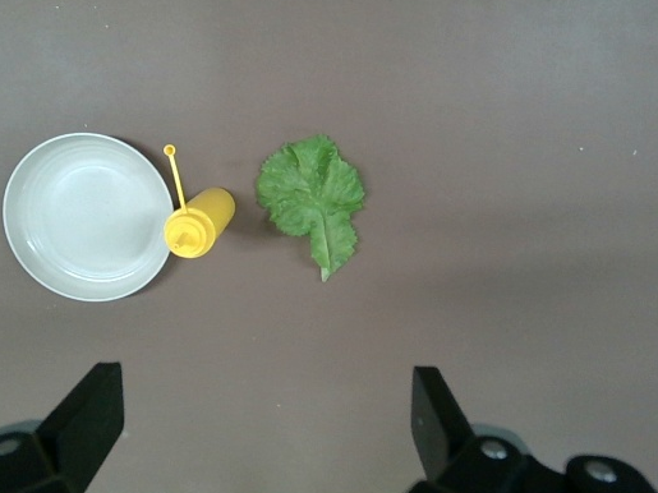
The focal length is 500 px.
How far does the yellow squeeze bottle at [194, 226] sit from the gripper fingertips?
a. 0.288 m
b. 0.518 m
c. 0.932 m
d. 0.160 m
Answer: a. 0.288 m
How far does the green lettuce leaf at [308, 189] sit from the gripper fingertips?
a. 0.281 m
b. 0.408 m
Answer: b. 0.408 m
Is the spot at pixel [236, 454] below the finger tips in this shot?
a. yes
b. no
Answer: a. yes
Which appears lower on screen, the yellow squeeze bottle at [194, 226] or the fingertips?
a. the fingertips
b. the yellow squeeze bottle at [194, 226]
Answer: a. the fingertips
